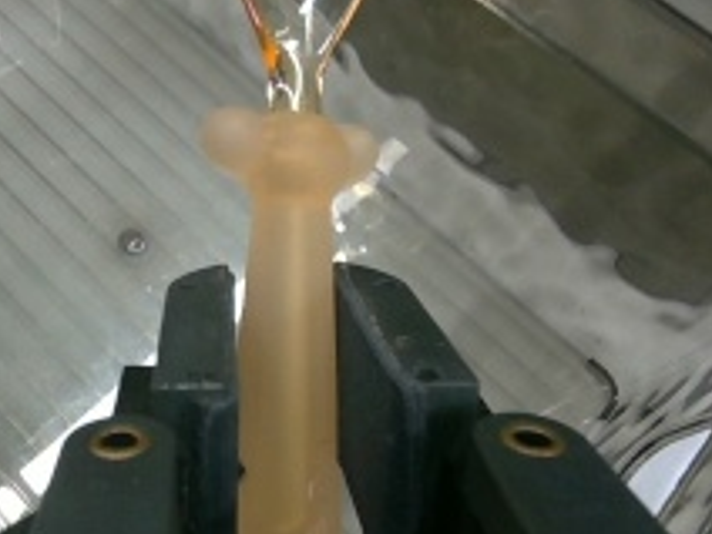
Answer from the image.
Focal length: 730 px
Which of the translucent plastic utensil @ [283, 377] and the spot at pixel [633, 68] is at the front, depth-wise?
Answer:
The translucent plastic utensil @ [283, 377].
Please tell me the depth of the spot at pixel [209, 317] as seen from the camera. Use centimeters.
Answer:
8.7 cm.
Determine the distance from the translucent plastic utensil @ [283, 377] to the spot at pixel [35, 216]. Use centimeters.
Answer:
13.8 cm.
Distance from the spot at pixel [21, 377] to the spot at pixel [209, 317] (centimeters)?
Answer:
11.3 cm.
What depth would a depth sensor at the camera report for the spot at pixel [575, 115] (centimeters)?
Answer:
17.8 cm.
